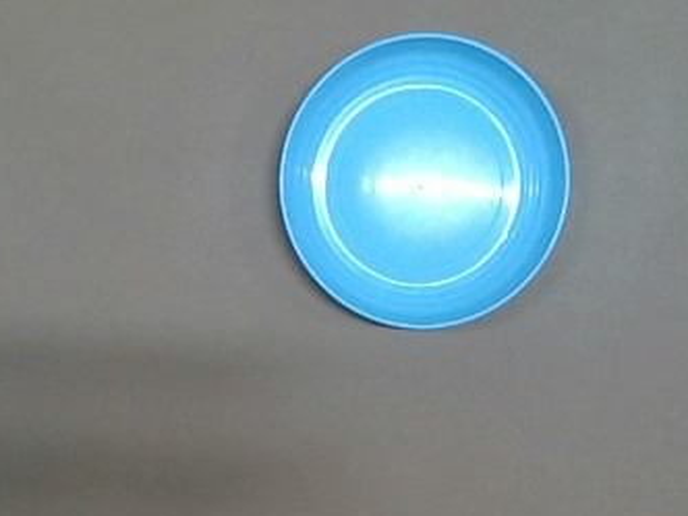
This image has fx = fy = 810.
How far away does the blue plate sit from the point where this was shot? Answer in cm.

56.1

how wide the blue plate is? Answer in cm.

19.6

